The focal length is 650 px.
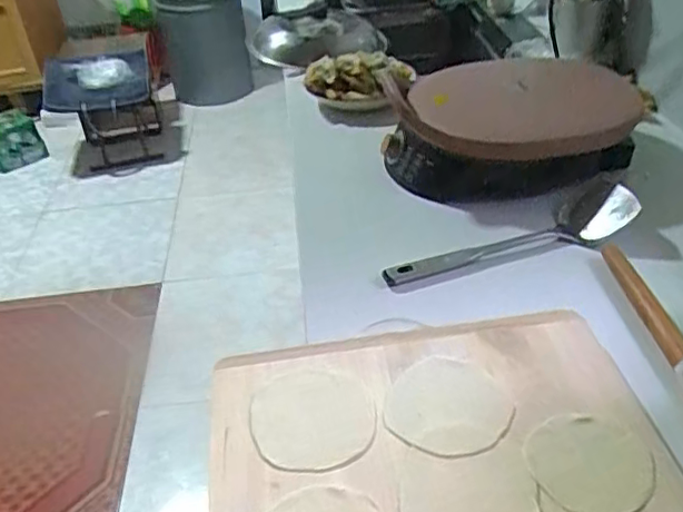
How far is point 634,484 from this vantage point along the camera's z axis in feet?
1.612

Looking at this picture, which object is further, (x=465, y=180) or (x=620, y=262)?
(x=465, y=180)

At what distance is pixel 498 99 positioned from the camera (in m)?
0.869

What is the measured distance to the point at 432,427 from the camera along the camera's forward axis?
54.4 centimetres

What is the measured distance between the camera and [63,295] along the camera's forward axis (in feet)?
6.138

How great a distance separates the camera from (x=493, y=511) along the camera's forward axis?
482mm

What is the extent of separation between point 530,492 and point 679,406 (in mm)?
154

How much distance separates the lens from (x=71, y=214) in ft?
6.764

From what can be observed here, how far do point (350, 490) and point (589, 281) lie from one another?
1.268 feet

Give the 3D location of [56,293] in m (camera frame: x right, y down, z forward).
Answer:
(-0.832, 0.109, 1.891)

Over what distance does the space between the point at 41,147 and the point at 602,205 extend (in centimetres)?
216.3

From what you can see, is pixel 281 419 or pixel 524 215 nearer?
pixel 281 419

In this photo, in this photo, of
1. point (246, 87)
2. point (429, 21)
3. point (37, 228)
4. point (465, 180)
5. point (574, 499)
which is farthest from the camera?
point (246, 87)

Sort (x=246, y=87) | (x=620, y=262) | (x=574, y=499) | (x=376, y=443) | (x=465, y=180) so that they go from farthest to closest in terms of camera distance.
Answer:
1. (x=246, y=87)
2. (x=465, y=180)
3. (x=620, y=262)
4. (x=376, y=443)
5. (x=574, y=499)

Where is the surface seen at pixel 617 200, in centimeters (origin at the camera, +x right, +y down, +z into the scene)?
(33.0, -6.6, 77.4)

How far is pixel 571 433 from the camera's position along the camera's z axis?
1.732ft

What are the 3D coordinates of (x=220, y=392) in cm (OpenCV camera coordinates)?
(-11.0, 12.5, 59.4)

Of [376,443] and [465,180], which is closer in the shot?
[376,443]

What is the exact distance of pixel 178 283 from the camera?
6.160 feet

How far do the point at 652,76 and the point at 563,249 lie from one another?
1.679 feet

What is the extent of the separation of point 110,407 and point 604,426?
130.5 centimetres

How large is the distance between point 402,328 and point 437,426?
12.2cm

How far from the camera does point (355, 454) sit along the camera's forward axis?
20.78 inches
